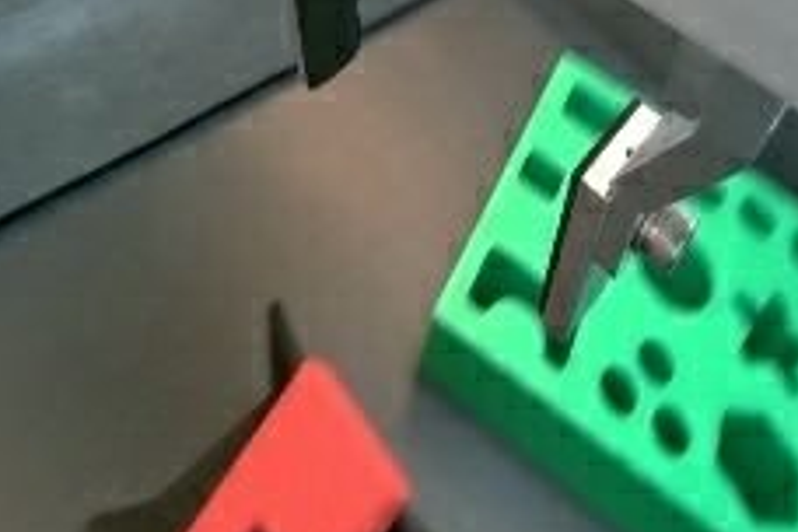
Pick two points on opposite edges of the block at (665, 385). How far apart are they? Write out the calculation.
Real size ~ 24.4 cm
Opposite edges: (589, 501), (791, 198)
Apparent size = sqrt((791 - 589)**2 + (501 - 198)**2) = 364 px
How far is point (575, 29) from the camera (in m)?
0.545
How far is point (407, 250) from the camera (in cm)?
38.2
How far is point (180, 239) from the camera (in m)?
0.352
